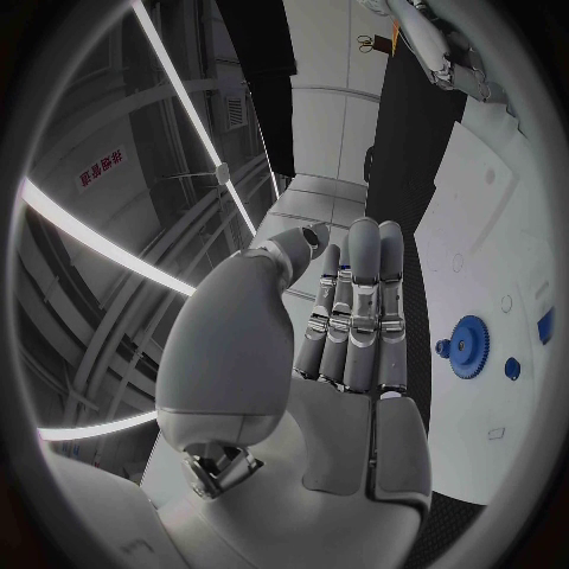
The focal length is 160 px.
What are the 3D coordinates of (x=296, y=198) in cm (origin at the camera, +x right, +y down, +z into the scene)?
(13.4, -93.6, 208.7)

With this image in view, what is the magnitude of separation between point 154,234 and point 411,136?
256.7 cm

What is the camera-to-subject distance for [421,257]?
245 mm

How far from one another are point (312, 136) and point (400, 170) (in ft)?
4.365

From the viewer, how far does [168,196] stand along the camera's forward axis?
1.915 m

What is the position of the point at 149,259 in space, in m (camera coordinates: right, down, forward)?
(-1.502, -0.217, 1.375)

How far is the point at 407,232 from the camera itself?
12.64 inches

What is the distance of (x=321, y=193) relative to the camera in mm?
2093

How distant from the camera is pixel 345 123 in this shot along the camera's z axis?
111.8cm

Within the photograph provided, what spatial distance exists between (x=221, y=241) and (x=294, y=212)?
1.713 metres

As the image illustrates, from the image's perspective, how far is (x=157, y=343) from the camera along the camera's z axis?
1.768 m

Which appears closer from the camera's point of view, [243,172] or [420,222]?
[420,222]

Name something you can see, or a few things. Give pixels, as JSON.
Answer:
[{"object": "gear", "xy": [470, 349]}]

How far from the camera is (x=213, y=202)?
7.115 ft

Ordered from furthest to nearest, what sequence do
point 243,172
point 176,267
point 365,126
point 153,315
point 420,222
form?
point 243,172 → point 176,267 → point 153,315 → point 365,126 → point 420,222

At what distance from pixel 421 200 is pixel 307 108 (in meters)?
1.475

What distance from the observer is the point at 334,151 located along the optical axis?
137.2 cm

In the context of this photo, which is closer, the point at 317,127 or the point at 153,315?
the point at 317,127
